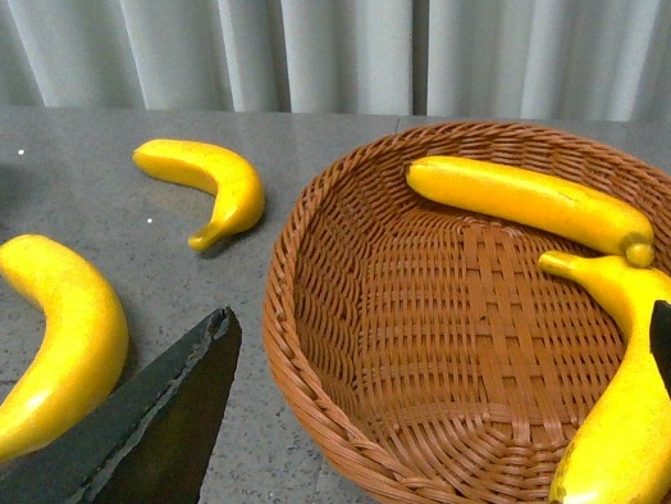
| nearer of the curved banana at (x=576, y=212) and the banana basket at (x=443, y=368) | the banana basket |
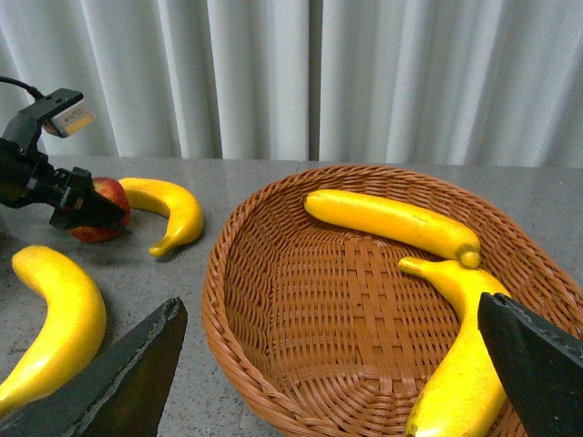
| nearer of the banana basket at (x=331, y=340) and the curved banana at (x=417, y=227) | the banana basket |
